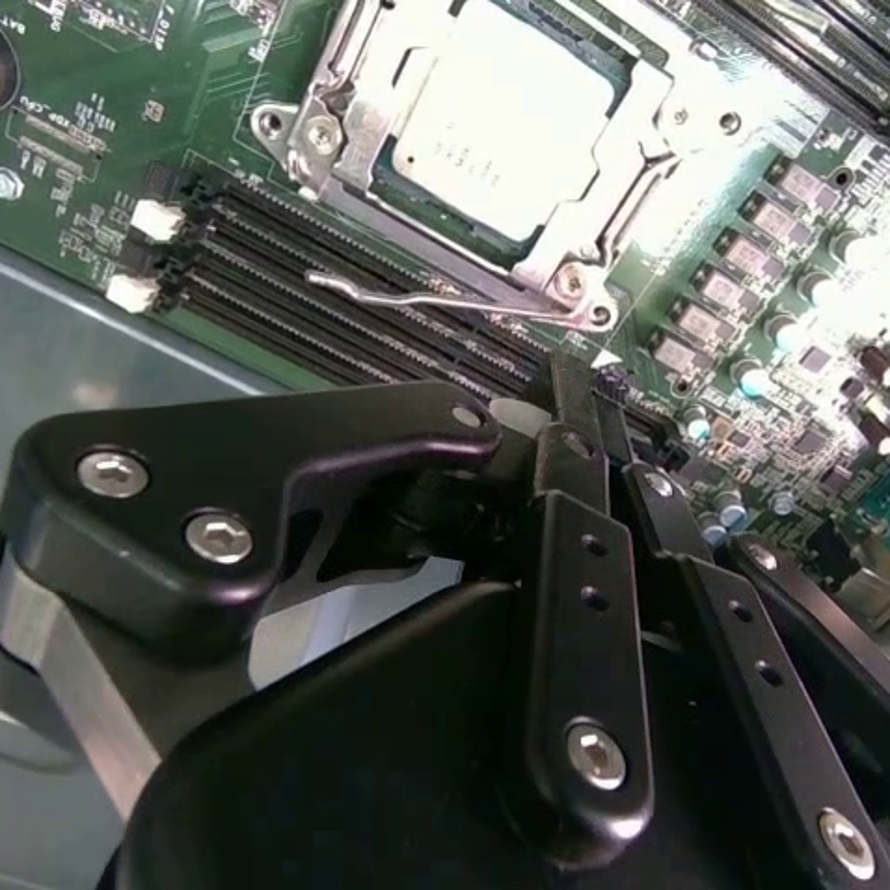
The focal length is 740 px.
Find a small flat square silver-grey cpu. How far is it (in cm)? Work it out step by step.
Pixel: (494, 118)
Edges: (459, 210), (556, 41)
Apparent size = √((556 − 459)² + (210 − 41)²) = 195 px
Actual size ≈ 4.3 cm
Distance = focal length × actual size ÷ apparent size = 740 × 4.3 ÷ 195 = 16.3 cm
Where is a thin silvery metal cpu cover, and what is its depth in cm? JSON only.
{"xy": [375, 99], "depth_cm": 16.6}
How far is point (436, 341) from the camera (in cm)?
20.0
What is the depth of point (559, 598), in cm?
8.2
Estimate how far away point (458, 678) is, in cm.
7.4
